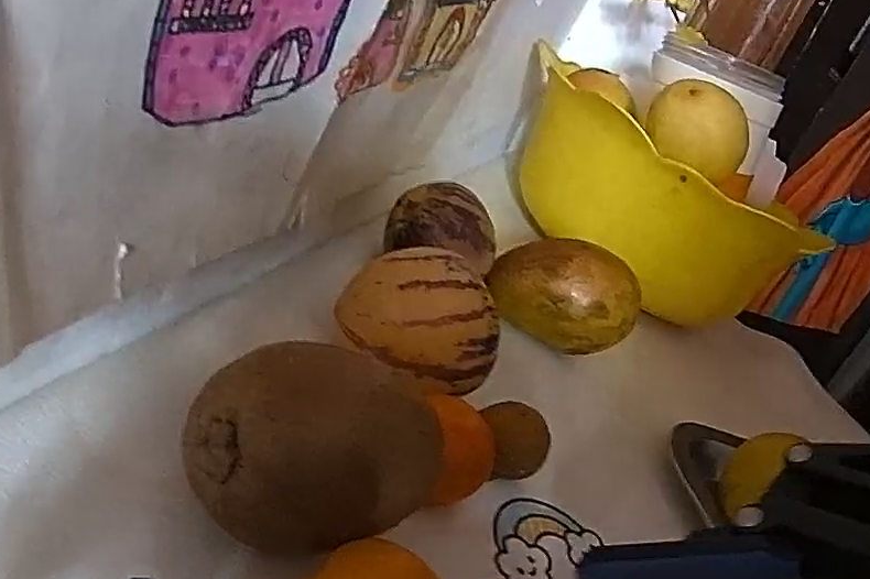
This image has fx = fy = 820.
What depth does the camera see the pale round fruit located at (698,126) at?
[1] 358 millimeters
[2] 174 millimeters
1
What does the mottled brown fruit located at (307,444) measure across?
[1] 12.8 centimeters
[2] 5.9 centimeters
2
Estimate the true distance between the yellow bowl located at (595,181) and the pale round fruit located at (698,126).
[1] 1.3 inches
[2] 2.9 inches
2
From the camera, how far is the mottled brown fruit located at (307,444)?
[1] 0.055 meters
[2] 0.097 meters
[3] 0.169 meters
3
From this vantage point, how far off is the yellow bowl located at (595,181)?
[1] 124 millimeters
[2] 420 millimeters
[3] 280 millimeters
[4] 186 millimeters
2
